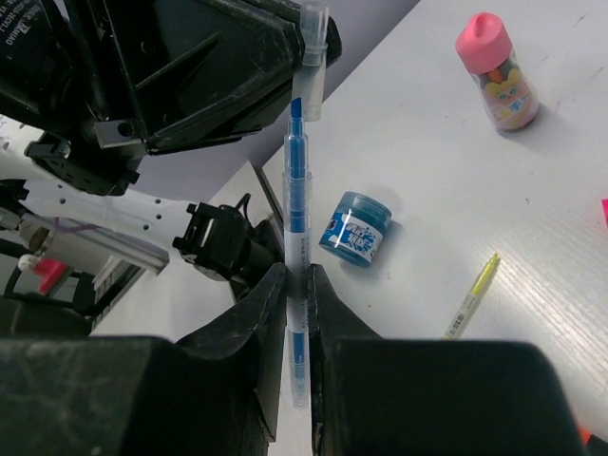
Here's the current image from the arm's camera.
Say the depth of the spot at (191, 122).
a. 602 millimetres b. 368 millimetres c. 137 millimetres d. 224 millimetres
c. 137 millimetres
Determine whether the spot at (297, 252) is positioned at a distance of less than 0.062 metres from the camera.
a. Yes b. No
b. No
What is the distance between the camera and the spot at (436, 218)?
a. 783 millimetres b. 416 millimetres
b. 416 millimetres
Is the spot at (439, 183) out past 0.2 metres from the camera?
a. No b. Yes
b. Yes
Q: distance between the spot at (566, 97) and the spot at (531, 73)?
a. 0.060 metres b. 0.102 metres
a. 0.060 metres
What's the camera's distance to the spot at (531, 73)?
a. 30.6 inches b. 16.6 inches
b. 16.6 inches
